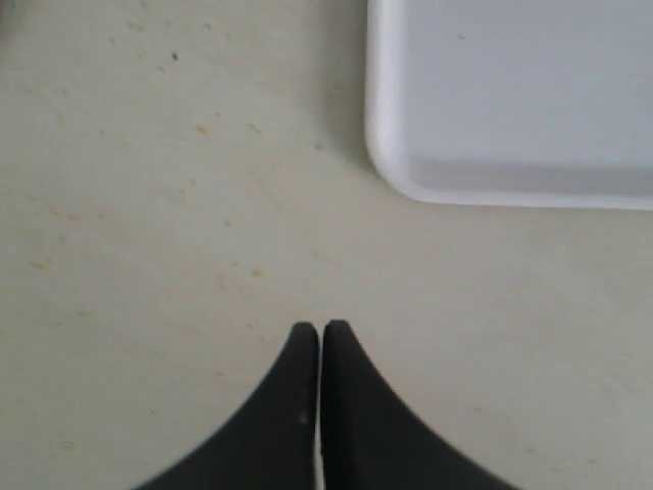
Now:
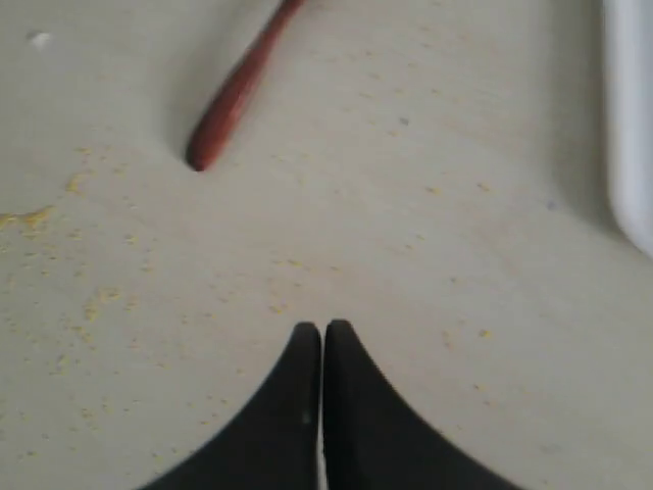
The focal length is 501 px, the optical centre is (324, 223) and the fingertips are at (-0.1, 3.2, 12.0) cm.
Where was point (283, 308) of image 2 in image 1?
[47, 264]
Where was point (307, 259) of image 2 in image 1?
[71, 206]
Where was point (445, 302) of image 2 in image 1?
[219, 246]
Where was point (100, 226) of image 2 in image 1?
out of view
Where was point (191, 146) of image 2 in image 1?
out of view
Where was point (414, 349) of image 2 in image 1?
[190, 295]
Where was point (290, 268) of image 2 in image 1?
[52, 220]
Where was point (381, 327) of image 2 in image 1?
[155, 276]
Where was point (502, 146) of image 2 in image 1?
[275, 87]
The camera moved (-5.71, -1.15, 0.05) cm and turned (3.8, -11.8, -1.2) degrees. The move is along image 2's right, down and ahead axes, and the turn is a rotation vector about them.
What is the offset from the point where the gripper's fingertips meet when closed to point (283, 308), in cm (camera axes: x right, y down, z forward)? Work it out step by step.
Match in image 1: (47, 264)
Lens distortion: small
Without the rotation = (47, 264) rotated by (-3.8, 11.8, 1.2) degrees = (167, 289)
Parallax in x = 167 - 283 = -116 px
Pixels from centre = 167 - 324 = -157 px
Depth = (focal length * move right - pixels from centre * move ahead) / parallax = (501 * (-5.71) - (-157) * 0.05) / (-116) = (-2860.71 - (-7.85)) / (-116) = -2852.86 / (-116) = 24.6 cm
Right of the camera = (x - centre x) * depth / focal length = (283 - 324) * 24.6 / 501 = -2.0 cm
Down from the camera = (y - centre y) * depth / focal length = (308 - 223) * 24.6 / 501 = 4.2 cm
Offset = (right, down, depth) - fingertips = (-2.0, 4.2, 24.6) - (-0.1, 3.2, 12.0) = (-1.9, 1.0, 12.6) cm
Between the fingers? no
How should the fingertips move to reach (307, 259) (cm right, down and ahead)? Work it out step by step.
Match in image 1: (71, 206)
Lens distortion: small
Without the rotation = (71, 206) rotated by (-3.8, 11.8, 1.2) degrees = (190, 236)
Parallax in x = 190 - 307 = -117 px
Pixels from centre = 190 - 324 = -134 px
Depth = (focal length * move right - pixels from centre * move ahead) / parallax = (501 * (-5.71) - (-134) * 0.05) / (-117) = (-2860.71 - (-6.7)) / (-117) = -2854.01 / (-117) = 24.4 cm
Right of the camera = (x - centre x) * depth / focal length = (307 - 324) * 24.4 / 501 = -0.8 cm
Down from the camera = (y - centre y) * depth / focal length = (259 - 223) * 24.4 / 501 = 1.8 cm
Offset = (right, down, depth) - fingertips = (-0.8, 1.8, 24.4) - (-0.1, 3.2, 12.0) = (-0.7, -1.4, 12.4) cm
Between the fingers? no
